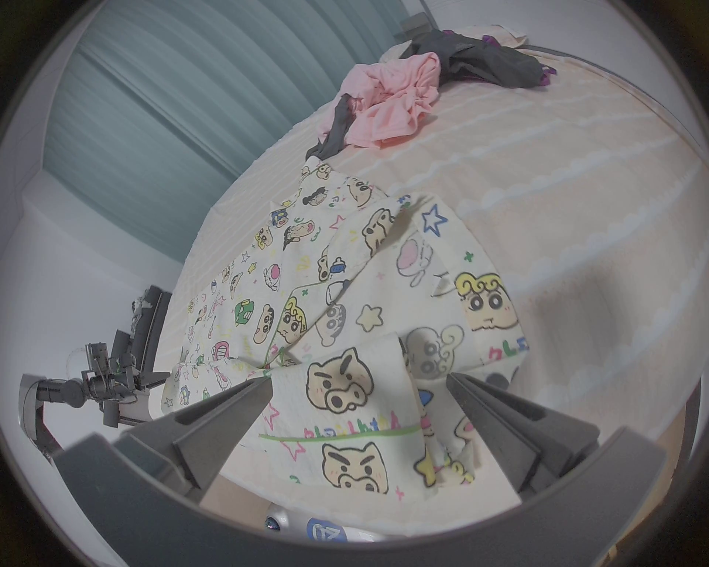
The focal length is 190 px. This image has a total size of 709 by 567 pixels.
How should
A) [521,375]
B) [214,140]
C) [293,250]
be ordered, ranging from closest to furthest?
[521,375] → [293,250] → [214,140]

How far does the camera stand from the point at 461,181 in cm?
16.7

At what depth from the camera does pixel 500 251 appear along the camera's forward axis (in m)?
0.124

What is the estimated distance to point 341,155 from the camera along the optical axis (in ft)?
1.091

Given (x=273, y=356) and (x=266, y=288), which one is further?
(x=266, y=288)

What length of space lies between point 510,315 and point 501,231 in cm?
7.3

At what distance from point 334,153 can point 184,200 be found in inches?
74.97

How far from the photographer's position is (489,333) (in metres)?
0.104

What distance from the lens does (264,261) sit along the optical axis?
0.301 metres

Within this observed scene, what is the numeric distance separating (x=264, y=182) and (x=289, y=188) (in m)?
0.260

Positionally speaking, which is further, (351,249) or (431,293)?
(351,249)

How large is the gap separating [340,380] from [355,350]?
0.023 meters

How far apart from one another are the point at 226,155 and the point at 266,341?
5.548 ft

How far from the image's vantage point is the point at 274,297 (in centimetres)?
24.4

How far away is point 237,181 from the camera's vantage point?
3.412 ft

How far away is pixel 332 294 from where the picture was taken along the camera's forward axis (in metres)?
0.191

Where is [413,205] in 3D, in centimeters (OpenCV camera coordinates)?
(5.2, -6.8, 15.6)

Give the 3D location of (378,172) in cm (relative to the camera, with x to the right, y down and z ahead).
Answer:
(3.5, -15.3, 24.1)

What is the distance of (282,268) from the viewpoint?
0.253m

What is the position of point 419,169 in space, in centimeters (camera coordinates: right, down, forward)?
(8.0, -13.6, 20.3)

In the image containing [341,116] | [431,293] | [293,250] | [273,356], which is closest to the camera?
[431,293]

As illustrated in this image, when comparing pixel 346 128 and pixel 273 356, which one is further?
pixel 346 128

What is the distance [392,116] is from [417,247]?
24.3 centimetres
